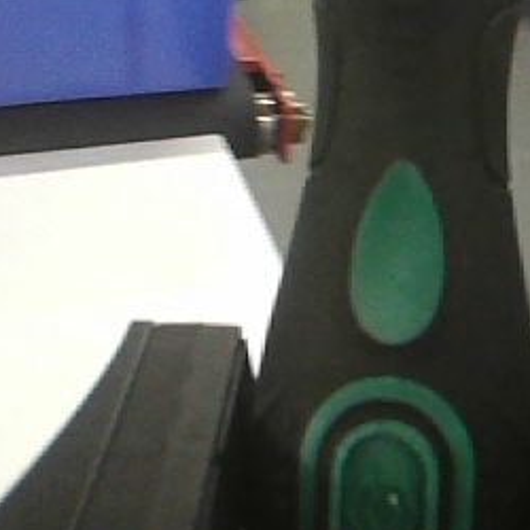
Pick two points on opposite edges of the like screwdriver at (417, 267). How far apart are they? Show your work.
Actual span ≈ 2.3 cm
Edges: (285, 267), (523, 268)
Apparent span = √((523 - 285)² + (268 - 267)²) = 238 px
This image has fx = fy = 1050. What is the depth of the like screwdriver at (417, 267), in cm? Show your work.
Distance from the camera = focal length · actual span / apparent span = 1050 · 2.3 / 238 = 10.1 cm
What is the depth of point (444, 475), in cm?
9.6
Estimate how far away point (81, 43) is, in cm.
130.9
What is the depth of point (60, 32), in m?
1.295
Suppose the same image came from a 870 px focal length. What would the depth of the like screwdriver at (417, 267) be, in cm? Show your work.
Distance from the camera = focal length · actual span / apparent span = 870 · 2.3 / 238 = 8.4 cm
